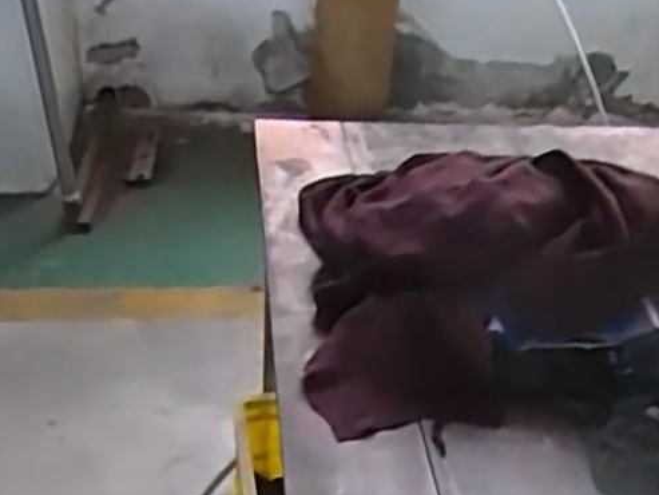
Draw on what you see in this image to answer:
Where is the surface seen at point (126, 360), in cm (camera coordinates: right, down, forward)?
(-36.5, 20.3, 166.9)

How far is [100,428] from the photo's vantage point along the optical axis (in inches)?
59.72

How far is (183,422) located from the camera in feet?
5.117

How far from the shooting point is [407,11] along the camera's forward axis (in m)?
2.481

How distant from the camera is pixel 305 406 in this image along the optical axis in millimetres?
685

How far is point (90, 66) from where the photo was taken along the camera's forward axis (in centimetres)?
229.8

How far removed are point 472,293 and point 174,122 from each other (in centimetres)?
180.1

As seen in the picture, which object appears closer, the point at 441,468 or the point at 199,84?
the point at 441,468

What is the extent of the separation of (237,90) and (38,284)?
0.829 meters

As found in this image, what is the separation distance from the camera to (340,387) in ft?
2.292

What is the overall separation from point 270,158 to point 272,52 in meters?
1.450

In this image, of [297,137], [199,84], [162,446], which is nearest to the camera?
[297,137]

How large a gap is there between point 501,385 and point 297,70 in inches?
74.44

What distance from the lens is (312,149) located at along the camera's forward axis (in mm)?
1044

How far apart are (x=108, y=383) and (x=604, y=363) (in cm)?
110.8

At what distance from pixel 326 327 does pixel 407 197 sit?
132 millimetres

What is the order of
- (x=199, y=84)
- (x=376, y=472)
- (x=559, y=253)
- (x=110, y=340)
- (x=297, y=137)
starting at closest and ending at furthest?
1. (x=376, y=472)
2. (x=559, y=253)
3. (x=297, y=137)
4. (x=110, y=340)
5. (x=199, y=84)

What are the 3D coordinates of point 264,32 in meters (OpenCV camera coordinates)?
(-0.172, -0.564, 2.419)

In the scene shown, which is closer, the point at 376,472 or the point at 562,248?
the point at 376,472

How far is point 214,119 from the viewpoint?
7.969 feet

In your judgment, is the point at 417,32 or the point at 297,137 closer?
the point at 297,137

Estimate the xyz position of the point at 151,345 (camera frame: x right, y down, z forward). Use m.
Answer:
(-0.335, 0.185, 1.745)

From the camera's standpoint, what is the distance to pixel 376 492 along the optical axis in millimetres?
621
